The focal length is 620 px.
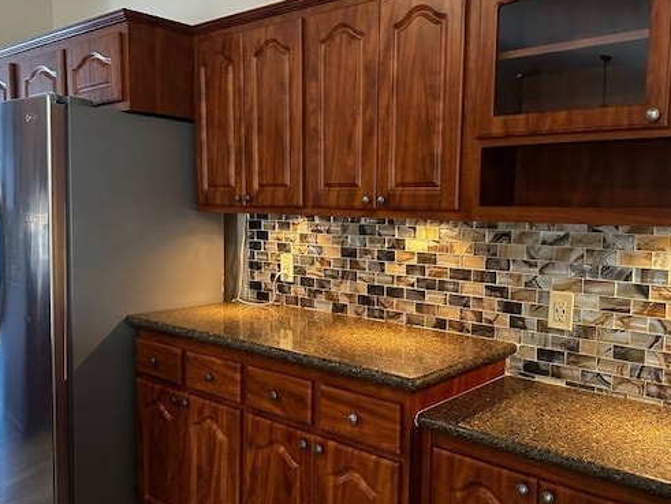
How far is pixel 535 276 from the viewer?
6.85 feet

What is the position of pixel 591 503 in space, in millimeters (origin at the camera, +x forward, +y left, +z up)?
(1402, -597, -587)

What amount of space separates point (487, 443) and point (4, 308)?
2.12 meters

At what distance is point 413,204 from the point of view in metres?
2.07

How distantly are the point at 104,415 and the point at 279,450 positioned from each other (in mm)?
929

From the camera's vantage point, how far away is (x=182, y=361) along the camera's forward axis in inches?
97.7

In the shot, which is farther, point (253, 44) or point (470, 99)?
point (253, 44)

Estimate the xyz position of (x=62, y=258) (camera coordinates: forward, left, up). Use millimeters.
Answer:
(2472, 1054, -28)

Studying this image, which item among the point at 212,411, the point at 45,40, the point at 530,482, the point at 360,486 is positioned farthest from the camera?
the point at 45,40

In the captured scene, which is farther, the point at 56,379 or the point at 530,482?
the point at 56,379

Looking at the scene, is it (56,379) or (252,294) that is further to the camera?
(252,294)

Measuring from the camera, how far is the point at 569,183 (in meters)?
1.98

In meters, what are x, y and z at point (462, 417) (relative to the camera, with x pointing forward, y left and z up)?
(1.70, -0.36, -0.46)

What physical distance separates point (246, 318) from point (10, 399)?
1.07 metres

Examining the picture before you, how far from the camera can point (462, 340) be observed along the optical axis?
2209 millimetres

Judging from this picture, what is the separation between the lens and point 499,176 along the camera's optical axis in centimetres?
200

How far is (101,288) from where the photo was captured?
8.48ft

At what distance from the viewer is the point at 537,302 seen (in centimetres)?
208

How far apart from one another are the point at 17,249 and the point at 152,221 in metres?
0.53

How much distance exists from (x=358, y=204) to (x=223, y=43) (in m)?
0.99

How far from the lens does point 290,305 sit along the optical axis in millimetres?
2931

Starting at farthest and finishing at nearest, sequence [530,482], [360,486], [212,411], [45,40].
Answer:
[45,40]
[212,411]
[360,486]
[530,482]

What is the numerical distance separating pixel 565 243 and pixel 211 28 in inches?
67.9
